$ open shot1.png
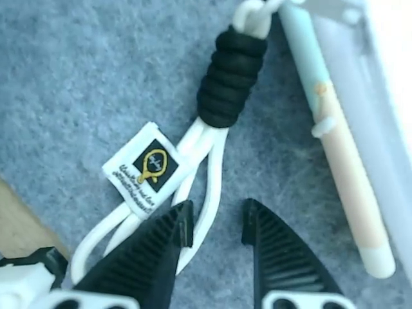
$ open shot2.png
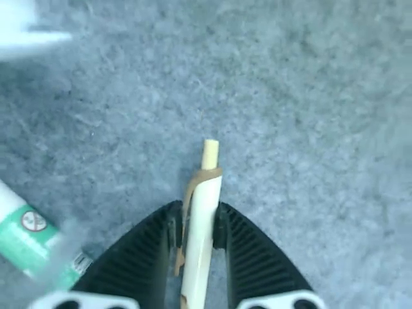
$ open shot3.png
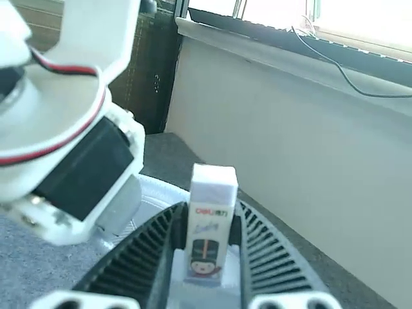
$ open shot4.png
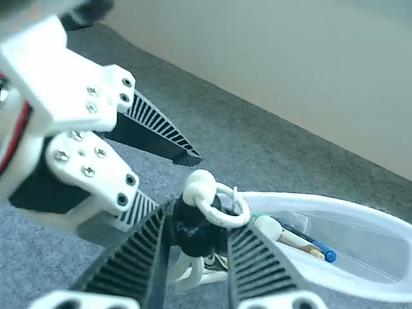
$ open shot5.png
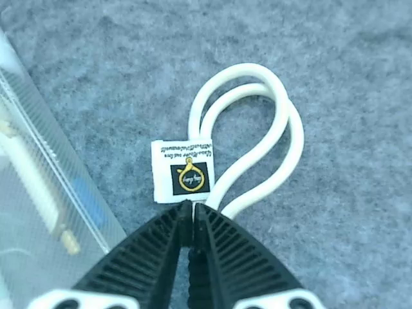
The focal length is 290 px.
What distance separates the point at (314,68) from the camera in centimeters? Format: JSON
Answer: {"result_cm": 14.2}
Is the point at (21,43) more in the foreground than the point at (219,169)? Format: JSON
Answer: {"result": false}
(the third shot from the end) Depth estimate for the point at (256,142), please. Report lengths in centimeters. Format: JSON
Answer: {"result_cm": 52.7}
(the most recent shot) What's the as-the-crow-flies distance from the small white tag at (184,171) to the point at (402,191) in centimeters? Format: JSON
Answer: {"result_cm": 9.8}
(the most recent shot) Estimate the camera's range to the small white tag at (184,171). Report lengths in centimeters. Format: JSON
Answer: {"result_cm": 13.8}
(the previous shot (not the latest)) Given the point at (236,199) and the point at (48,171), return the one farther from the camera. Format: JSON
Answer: {"result": "point at (236,199)"}
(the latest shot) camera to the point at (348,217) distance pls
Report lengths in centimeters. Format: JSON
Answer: {"result_cm": 13.0}
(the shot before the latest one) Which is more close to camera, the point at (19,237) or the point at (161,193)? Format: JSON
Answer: {"result": "point at (19,237)"}
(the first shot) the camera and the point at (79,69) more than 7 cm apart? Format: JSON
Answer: {"result": true}
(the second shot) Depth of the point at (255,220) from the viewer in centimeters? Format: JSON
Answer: {"result_cm": 13.0}
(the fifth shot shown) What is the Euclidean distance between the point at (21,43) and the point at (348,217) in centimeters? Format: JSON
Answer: {"result_cm": 19.5}
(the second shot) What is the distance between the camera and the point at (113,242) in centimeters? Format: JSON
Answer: {"result_cm": 13.1}
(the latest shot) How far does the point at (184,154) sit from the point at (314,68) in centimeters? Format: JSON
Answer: {"result_cm": 7.6}
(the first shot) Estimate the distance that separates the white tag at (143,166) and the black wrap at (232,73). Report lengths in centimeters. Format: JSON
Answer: {"result_cm": 5.1}
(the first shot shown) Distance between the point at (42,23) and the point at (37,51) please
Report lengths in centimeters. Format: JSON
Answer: {"result_cm": 1.1}
